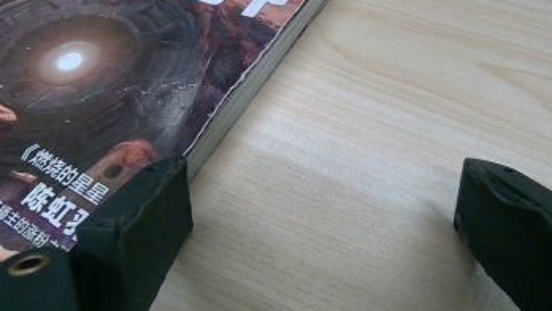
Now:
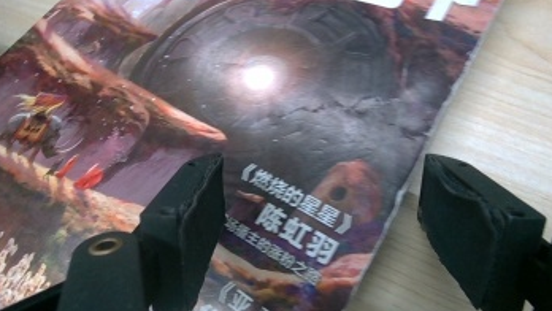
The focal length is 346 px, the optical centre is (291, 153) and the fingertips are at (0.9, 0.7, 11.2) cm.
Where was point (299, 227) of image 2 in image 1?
[63, 206]
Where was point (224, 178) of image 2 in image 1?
[1, 158]
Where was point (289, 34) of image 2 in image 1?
[112, 22]
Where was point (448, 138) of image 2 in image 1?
[247, 125]
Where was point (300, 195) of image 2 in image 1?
[75, 174]
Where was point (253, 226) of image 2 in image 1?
[17, 206]
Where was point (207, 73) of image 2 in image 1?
[14, 54]
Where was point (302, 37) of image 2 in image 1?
[123, 26]
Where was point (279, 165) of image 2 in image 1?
[63, 145]
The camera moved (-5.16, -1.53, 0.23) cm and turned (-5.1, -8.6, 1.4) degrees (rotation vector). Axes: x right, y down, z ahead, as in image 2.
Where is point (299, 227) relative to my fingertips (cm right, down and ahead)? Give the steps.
Match in image 1: (63, 206)
Lens distortion: small
With the camera's turn undone = (63, 206) rotated by (5.1, 8.6, -1.4) degrees = (134, 176)
Shift in x = 134 - 299 = -165 px
Pixels from centre = 134 - 291 = -157 px
Depth = (focal length * move right - pixels from centre * move ahead) / shift = (346 * (-5.16) - (-157) * 0.23) / (-165) = (-1785.36 - (-36.11)) / (-165) = -1749.25 / (-165) = 10.6 cm
Right of the camera = (x - centre x) * depth / focal length = (299 - 291) * 10.6 / 346 = 0.2 cm
Down from the camera = (y - centre y) * depth / focal length = (227 - 153) * 10.6 / 346 = 2.3 cm
From the fingertips = (right, down, depth) - fingertips = (0.2, 2.3, 10.6) - (0.9, 0.7, 11.2) = (-0.7, 1.6, -0.6) cm
If I closed now, would that point be between the fingertips? maybe
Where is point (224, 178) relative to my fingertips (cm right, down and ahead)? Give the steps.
Match in image 1: (1, 158)
Lens distortion: small
With the camera's turn undone = (1, 158) rotated by (5.1, 8.6, -1.4) degrees = (80, 134)
Shift in x = 80 - 224 = -144 px
Pixels from centre = 80 - 291 = -211 px
Depth = (focal length * move right - pixels from centre * move ahead) / shift = (346 * (-5.16) - (-211) * 0.23) / (-144) = (-1785.36 - (-48.53)) / (-144) = -1736.83 / (-144) = 12.1 cm
Right of the camera = (x - centre x) * depth / focal length = (224 - 291) * 12.1 / 346 = -2.3 cm
Down from the camera = (y - centre y) * depth / focal length = (178 - 153) * 12.1 / 346 = 0.9 cm
From the fingertips = (right, down, depth) - fingertips = (-2.3, 0.9, 12.1) - (0.9, 0.7, 11.2) = (-3.2, 0.2, 0.9) cm
If I closed now, would that point be between the fingertips? maybe
